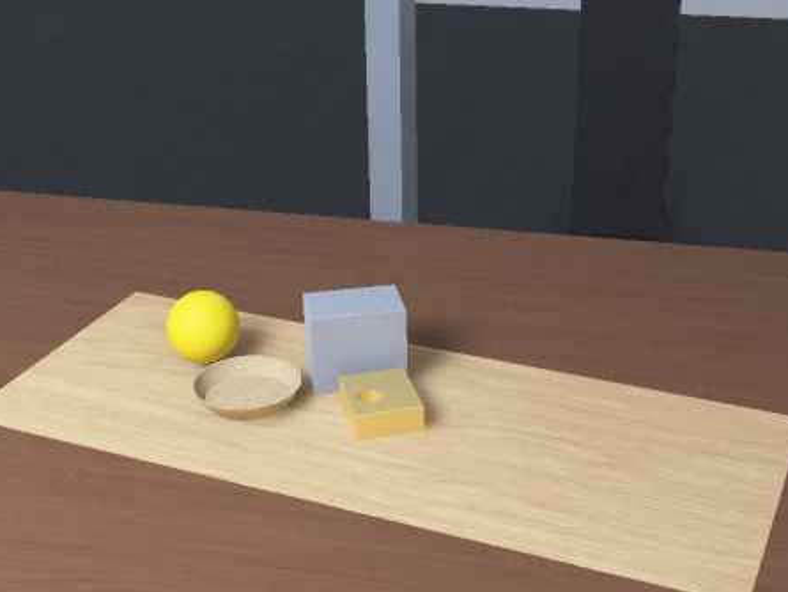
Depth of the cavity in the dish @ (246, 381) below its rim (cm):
1.4 cm
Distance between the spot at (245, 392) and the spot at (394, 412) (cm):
14.4 cm
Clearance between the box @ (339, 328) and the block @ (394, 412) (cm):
0.9 cm
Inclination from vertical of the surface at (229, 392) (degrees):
90 deg
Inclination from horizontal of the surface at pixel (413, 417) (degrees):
89 deg
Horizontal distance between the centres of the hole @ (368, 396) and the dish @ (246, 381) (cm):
11.0 cm
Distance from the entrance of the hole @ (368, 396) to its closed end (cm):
0.9 cm
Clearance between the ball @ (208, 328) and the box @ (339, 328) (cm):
6.1 cm
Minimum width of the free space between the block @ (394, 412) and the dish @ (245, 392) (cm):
3.2 cm
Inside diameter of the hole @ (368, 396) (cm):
2.1 cm
